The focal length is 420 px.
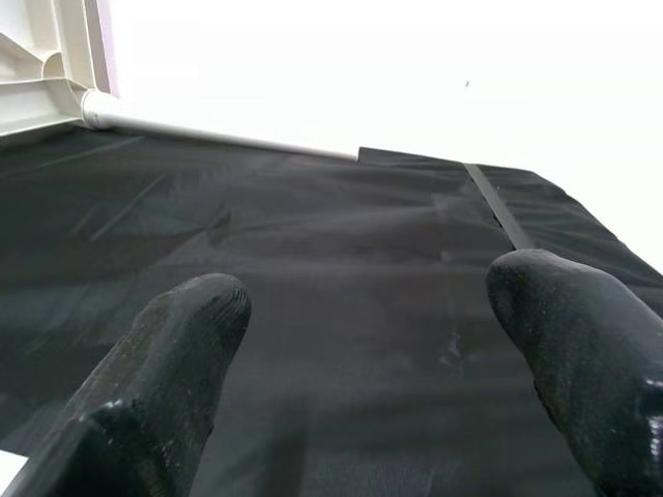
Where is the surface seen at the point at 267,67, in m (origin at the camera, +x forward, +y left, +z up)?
(0.575, 0.082, 0.244)

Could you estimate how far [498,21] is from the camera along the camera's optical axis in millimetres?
522

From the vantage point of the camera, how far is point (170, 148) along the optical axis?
1.677ft

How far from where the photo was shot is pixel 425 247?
347 millimetres

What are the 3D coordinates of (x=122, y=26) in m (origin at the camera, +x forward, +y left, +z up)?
(0.574, 0.282, 0.301)

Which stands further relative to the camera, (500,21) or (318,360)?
(500,21)

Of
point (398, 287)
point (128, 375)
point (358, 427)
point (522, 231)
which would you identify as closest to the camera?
point (128, 375)

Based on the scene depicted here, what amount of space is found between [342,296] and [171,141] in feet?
1.251

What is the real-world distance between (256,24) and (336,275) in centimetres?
42.3

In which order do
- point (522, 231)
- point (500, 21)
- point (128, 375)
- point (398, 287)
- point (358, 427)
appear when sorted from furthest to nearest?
point (500, 21) > point (522, 231) > point (398, 287) > point (358, 427) > point (128, 375)

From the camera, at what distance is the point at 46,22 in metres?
0.494

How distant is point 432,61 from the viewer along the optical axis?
0.545 metres

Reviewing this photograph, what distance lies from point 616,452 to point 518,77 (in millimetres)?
576

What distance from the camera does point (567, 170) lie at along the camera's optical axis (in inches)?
22.15

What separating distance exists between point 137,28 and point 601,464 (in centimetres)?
67.9

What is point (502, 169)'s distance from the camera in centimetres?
56.7

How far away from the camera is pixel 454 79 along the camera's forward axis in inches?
21.59

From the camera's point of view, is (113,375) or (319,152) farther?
(319,152)

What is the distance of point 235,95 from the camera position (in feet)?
1.941

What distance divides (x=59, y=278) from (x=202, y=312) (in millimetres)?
231

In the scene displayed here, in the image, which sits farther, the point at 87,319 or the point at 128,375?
the point at 87,319

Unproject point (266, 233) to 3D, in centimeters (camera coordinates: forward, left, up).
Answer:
(33.9, 4.9, 0.8)

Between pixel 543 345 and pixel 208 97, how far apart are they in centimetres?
60.4
